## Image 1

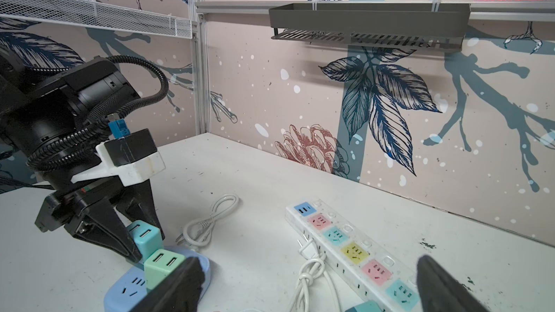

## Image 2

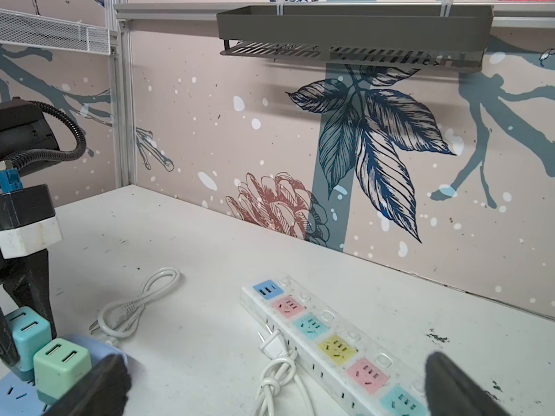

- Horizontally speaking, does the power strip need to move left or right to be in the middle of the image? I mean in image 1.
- left
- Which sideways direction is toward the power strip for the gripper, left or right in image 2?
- right
